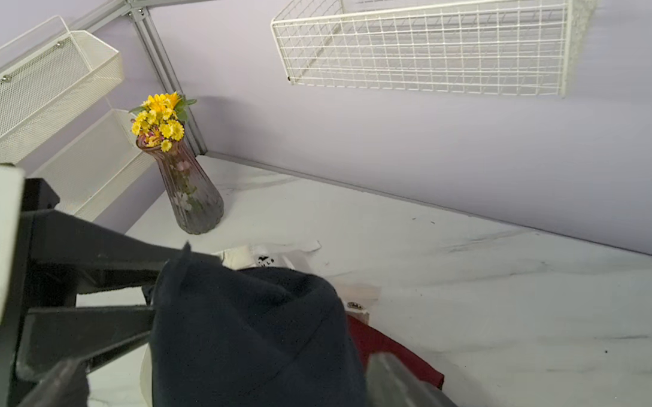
Prompt: Please identify which of the spot at pixel (376, 379) and the spot at pixel (75, 111) is nearest the camera.
Response: spot at pixel (376, 379)

Prompt: For the spot at pixel (223, 9) and the spot at pixel (36, 250), whose distance to the camera is larger?
Response: spot at pixel (223, 9)

Prompt: Estimate the real-world distance between the spot at pixel (376, 379) and the spot at pixel (36, 250). Give it in cm. Leave out the unit.
Response: 12.6

Prompt: How far does the camera sit from the spot at pixel (438, 270) (cm)? Leave out the unit.
Response: 65.6

Prompt: From the camera's viewpoint, is the spot at pixel (406, 281) closer in than the spot at pixel (52, 295)?
Response: no

Prompt: distance the spot at pixel (223, 9) and the spot at pixel (52, 295)
Give it in cm. Leave out the unit.
Response: 62.9

Prompt: Find the distance between the spot at pixel (406, 281) and the spot at pixel (438, 270). Give it in cm. Leave out the unit.
Response: 4.7

